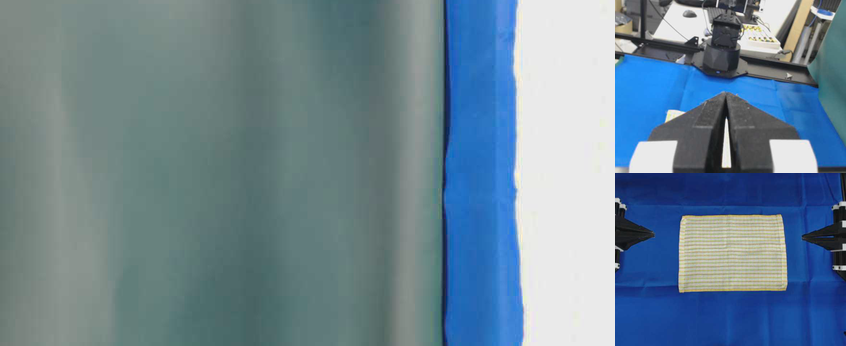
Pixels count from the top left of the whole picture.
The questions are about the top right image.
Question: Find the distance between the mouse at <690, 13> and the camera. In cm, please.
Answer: The camera is 122.2 centimetres from the mouse at <690, 13>.

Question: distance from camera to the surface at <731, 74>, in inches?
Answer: Close to 28.3 inches.

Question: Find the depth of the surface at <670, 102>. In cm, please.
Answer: It's 57.0 centimetres away.

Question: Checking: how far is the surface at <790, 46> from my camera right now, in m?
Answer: About 2.514 metres from the camera.

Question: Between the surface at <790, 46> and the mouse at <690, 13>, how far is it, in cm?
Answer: Roughly 155.7 centimetres.

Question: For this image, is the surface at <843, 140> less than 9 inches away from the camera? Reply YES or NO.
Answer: NO.

